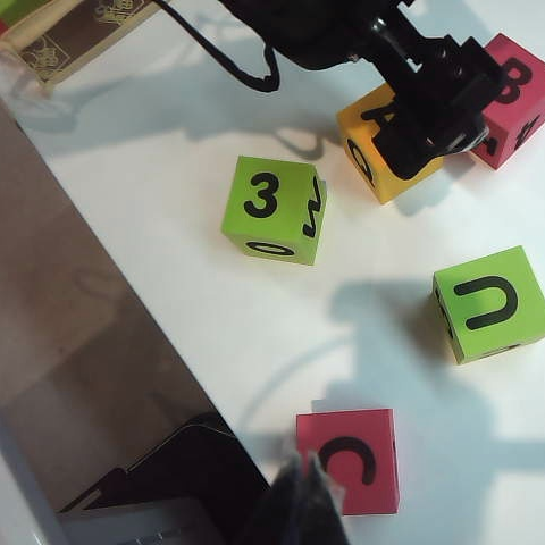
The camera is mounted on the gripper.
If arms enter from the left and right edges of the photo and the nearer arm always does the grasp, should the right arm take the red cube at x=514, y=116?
yes
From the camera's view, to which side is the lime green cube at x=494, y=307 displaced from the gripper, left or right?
right
